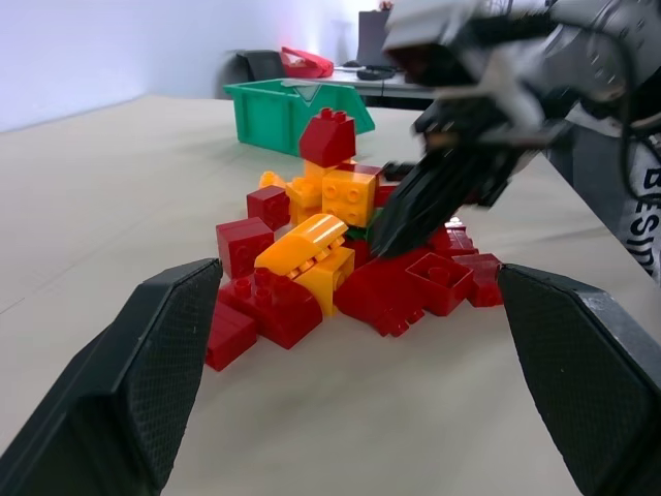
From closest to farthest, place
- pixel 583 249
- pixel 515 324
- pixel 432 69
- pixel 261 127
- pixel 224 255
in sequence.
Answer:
1. pixel 515 324
2. pixel 432 69
3. pixel 224 255
4. pixel 583 249
5. pixel 261 127

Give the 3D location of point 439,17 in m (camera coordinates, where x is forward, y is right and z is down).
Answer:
(0.169, 0.046, -0.098)

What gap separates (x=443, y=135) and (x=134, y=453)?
0.202m

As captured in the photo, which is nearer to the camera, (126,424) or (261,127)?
(126,424)

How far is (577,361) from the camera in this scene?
0.070 metres

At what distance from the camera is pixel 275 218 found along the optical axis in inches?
11.48

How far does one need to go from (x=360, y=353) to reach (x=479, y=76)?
0.145 metres

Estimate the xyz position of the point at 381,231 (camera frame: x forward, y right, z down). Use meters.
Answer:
(0.221, 0.028, -0.010)

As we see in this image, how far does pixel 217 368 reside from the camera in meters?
0.185

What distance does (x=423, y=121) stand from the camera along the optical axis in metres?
0.227

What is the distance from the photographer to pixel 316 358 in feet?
0.651

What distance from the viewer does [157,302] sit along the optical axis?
0.070 m

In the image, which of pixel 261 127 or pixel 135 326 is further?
pixel 261 127

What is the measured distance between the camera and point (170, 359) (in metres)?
0.071

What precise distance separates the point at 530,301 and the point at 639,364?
2.8cm

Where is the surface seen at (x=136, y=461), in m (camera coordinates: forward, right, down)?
(0.063, -0.030, 0.033)

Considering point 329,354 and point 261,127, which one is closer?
point 329,354

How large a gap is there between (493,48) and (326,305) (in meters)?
0.148

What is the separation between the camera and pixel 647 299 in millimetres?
243

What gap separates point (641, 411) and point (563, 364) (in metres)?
0.017

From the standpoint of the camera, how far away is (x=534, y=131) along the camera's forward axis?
0.200m

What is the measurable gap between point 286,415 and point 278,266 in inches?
3.01

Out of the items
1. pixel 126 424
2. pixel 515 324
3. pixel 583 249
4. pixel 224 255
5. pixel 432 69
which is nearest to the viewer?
pixel 126 424
